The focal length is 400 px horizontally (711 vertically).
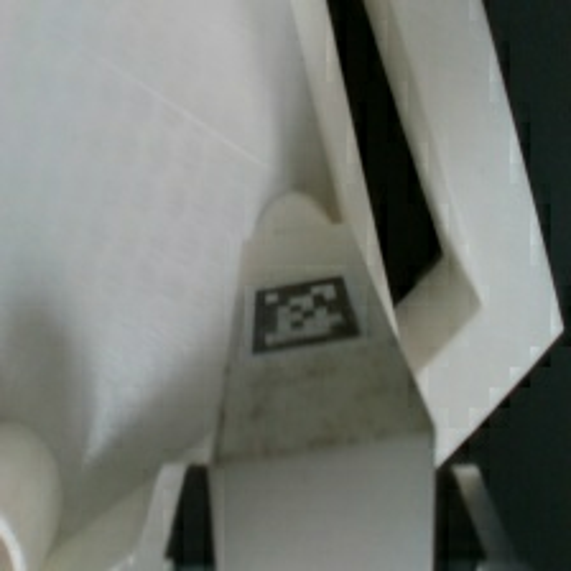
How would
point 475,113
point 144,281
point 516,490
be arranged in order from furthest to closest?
point 516,490 > point 144,281 > point 475,113

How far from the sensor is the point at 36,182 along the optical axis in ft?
0.423

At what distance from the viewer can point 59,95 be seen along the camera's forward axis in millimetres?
127

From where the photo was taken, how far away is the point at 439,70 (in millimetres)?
110

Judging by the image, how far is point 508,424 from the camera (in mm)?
160

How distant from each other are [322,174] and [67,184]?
0.265 ft

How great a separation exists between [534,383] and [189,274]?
133 mm

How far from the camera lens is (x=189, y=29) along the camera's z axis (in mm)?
126

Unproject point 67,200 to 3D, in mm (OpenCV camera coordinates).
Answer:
(-70, -14, 128)

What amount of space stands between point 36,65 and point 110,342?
54 millimetres

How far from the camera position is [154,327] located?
13.7 cm

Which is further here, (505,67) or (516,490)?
(516,490)

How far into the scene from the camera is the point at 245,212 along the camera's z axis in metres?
0.130

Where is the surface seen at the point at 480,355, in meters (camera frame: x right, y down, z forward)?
(0.059, 0.013, 0.125)

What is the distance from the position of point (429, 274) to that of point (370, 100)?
0.125 feet

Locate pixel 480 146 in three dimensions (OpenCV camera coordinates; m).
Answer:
(0.054, -0.021, 0.114)

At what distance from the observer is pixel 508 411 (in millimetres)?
159

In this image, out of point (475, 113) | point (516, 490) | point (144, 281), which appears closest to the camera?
point (475, 113)

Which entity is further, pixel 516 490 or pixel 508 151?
pixel 516 490

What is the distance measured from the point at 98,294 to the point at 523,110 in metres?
0.147

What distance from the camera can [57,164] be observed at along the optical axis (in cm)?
12.8
